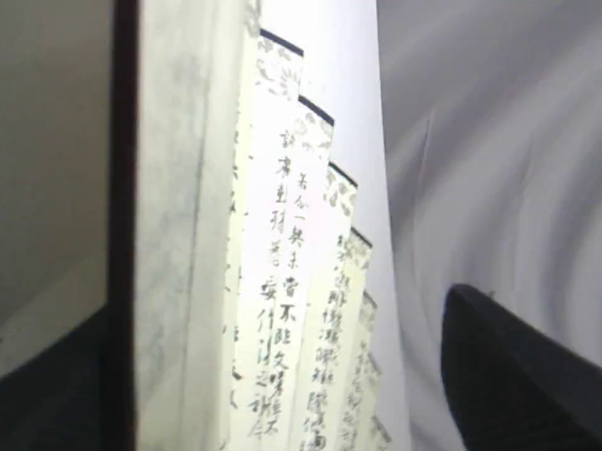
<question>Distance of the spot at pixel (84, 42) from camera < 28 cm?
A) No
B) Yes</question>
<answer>B) Yes</answer>
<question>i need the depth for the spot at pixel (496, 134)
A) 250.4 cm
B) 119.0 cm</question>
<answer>B) 119.0 cm</answer>
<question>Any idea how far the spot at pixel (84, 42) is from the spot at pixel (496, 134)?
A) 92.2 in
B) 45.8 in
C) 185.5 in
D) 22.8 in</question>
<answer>B) 45.8 in</answer>
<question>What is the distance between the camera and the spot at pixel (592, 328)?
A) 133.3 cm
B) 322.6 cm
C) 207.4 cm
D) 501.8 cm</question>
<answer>A) 133.3 cm</answer>
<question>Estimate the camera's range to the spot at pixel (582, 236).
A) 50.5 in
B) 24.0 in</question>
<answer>A) 50.5 in</answer>
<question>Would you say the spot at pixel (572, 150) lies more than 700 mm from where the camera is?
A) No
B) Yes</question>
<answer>B) Yes</answer>
